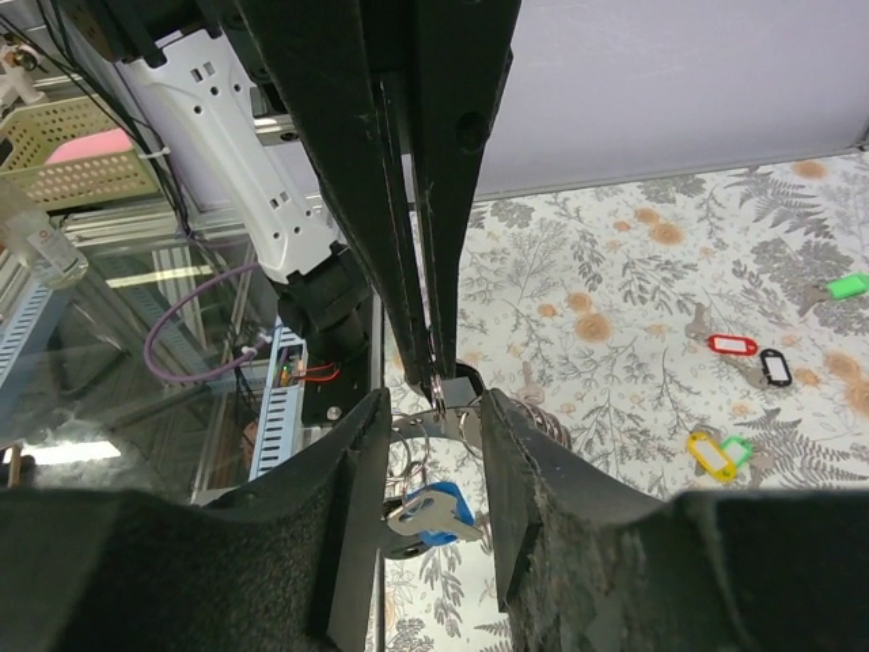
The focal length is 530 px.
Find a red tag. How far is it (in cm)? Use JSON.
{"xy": [731, 345], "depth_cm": 54.8}
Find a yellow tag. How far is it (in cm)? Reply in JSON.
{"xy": [704, 448], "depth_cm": 47.9}
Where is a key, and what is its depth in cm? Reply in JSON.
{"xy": [429, 512], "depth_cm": 19.7}
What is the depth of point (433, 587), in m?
0.439
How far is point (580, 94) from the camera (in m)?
0.705
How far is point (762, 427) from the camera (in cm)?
49.1
